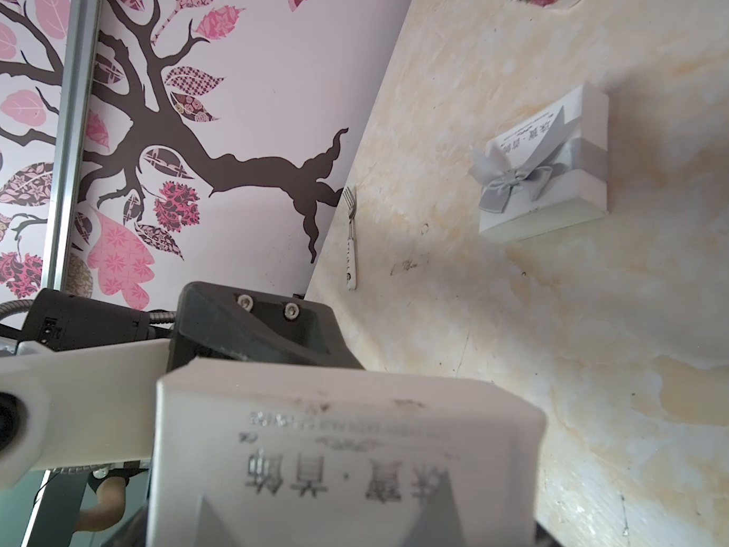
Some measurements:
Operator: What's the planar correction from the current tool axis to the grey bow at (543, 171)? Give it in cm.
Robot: 13.1 cm to the right and 5.7 cm up to line up with the grey bow at (543, 171).
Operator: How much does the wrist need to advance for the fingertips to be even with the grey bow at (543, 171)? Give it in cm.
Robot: 16.8 cm ahead.
